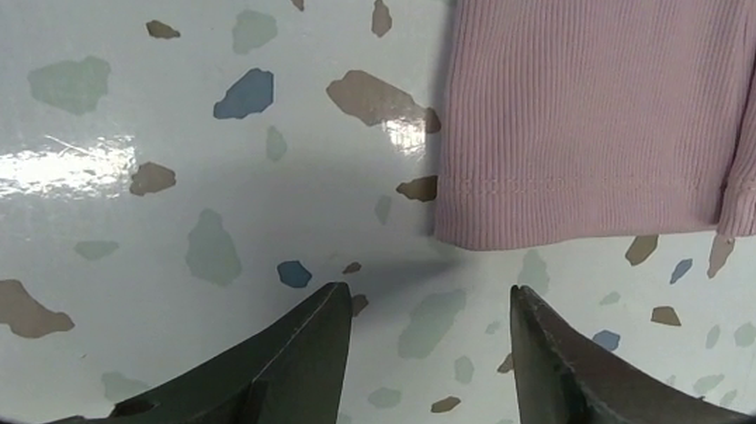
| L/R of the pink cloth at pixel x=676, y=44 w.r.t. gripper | Right |
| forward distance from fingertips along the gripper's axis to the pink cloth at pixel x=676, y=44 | 0.067 m |
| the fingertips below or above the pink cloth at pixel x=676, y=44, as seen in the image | Below |
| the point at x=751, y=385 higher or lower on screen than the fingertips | Lower |
